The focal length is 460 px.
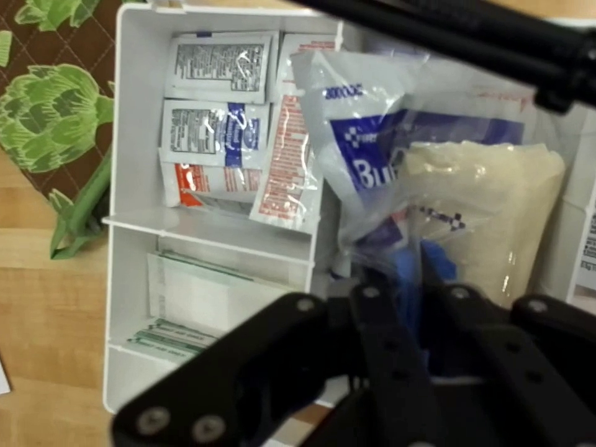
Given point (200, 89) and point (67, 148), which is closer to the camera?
point (200, 89)

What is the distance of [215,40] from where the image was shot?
0.764ft

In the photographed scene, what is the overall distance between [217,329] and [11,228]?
0.166 metres

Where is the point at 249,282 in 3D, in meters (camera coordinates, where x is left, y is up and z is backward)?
(0.025, -0.031, -0.237)

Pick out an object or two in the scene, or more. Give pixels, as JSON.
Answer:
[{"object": "beige pack", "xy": [478, 211]}, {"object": "white-and-blue packet", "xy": [361, 164]}]

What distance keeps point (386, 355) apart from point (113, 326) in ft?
0.660

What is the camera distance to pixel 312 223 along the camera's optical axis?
207mm

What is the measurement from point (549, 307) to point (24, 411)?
0.351m

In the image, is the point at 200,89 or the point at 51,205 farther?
the point at 51,205

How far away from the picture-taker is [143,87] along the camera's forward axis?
24.0cm

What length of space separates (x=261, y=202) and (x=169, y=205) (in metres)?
0.069

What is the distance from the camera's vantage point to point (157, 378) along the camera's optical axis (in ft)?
0.939

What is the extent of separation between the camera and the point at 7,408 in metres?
0.332

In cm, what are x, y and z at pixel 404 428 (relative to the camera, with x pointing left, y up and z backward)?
(-1.7, -3.2, -7.1)

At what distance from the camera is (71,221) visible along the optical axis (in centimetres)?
28.3

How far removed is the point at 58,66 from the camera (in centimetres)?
27.2

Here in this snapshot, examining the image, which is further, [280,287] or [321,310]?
[280,287]

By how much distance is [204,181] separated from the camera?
0.250 metres
